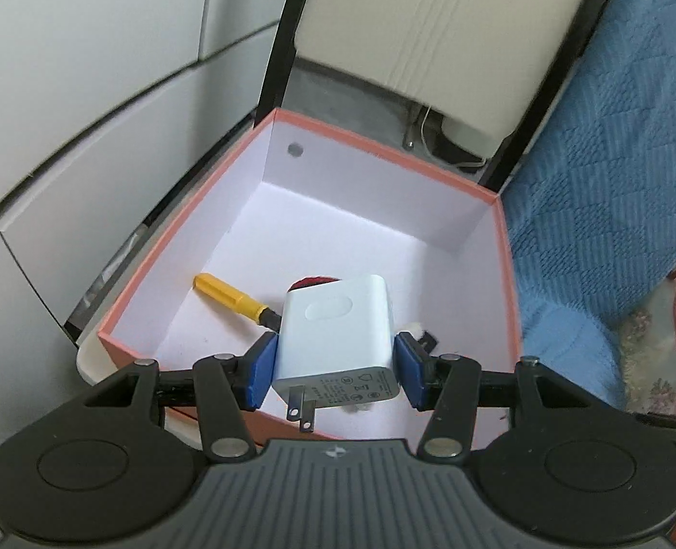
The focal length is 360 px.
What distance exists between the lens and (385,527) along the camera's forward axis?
0.147ft

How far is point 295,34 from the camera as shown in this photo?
0.371m

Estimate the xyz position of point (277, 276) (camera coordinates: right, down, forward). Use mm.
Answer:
(-67, 3, 403)

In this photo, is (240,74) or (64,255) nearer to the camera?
(64,255)

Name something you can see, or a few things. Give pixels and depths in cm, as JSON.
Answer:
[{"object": "white wall charger", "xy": [338, 334], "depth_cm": 13.7}, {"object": "pink box", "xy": [507, 262], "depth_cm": 36.6}]

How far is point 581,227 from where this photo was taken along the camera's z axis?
1.434ft

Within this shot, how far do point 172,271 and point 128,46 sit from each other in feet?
0.782

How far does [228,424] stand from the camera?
0.070m

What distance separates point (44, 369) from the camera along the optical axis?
0.331 metres

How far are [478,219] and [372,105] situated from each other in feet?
4.943

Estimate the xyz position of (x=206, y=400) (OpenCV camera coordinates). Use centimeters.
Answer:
(-3.1, 3.0, 8.0)

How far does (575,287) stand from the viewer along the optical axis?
1.658 feet

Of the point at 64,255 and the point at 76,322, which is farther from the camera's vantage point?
the point at 76,322

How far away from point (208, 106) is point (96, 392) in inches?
21.27

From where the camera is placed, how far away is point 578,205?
416mm

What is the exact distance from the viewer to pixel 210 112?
0.523 metres

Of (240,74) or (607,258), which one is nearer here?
(607,258)

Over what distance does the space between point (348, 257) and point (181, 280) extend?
0.679 ft
